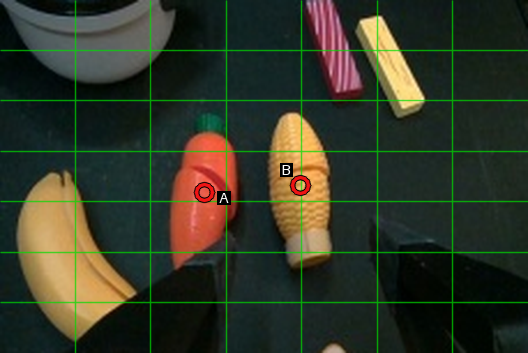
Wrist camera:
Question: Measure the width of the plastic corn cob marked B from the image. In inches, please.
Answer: 1.4 inches

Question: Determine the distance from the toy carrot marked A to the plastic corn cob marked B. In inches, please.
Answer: 2.2 inches

